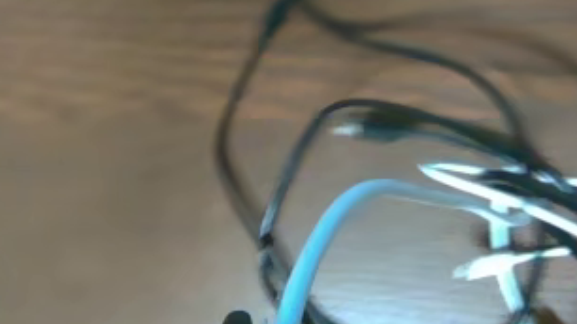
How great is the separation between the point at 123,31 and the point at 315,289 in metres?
0.208

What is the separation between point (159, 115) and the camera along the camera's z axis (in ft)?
1.268

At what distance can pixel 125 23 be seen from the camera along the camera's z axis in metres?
0.399

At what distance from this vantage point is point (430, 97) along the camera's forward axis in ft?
1.062

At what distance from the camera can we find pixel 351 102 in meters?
0.339

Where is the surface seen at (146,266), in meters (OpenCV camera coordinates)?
(-0.092, 0.067, 0.388)

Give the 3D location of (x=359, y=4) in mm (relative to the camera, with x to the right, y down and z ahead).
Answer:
(38, -87, 339)

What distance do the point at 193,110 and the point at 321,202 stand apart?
10.0 cm

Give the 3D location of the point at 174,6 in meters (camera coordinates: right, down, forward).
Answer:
(-0.073, -0.099, 0.384)

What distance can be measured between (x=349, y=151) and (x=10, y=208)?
0.257 meters

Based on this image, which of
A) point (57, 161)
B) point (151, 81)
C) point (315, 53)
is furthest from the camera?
point (57, 161)

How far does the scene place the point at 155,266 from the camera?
1.266ft

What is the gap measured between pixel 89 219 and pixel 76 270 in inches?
1.45

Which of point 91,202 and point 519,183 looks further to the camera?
point 91,202

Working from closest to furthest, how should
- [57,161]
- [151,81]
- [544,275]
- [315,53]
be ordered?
[544,275], [315,53], [151,81], [57,161]

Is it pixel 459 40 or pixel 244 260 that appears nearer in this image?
pixel 459 40

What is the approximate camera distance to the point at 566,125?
0.300 m

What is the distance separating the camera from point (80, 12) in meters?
0.413

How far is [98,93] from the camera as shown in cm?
40.5

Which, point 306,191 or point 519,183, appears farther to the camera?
point 306,191

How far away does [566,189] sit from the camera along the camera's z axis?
0.299 m

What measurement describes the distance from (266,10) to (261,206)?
0.379 feet
